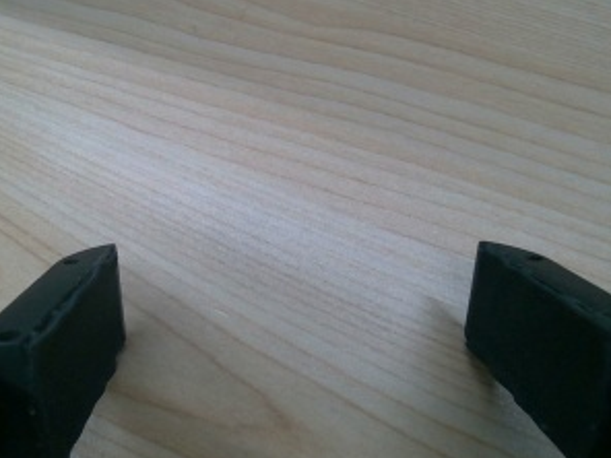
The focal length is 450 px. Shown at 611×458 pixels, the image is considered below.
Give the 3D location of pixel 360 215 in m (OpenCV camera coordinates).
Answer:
(0.014, -0.004, 0.123)

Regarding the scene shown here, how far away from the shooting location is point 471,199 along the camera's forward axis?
0.129 metres

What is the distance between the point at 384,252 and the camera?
4.65 inches

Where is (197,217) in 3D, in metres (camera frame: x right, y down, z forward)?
(-0.029, -0.003, 0.117)

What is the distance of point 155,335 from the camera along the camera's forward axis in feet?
0.330

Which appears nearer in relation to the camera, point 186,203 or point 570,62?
point 186,203

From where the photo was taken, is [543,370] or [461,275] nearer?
[543,370]

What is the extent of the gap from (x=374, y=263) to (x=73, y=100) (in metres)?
0.104

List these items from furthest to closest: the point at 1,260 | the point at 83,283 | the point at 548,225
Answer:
the point at 548,225 → the point at 1,260 → the point at 83,283

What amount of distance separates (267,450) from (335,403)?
18 millimetres

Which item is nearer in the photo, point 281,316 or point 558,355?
point 558,355

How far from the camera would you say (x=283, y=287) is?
110 mm

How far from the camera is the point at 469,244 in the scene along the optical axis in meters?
0.122

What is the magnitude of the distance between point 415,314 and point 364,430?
30mm

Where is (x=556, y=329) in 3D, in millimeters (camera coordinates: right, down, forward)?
(37, 15, 71)

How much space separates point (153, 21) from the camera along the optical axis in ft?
0.508

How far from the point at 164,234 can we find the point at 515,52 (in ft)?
0.437

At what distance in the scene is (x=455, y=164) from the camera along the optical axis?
0.135 meters

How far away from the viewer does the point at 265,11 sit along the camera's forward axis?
0.162m

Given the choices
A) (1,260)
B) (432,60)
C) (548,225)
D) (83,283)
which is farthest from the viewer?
(432,60)

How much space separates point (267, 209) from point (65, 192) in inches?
2.20

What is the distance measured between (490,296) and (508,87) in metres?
0.095

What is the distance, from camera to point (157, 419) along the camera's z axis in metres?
0.092
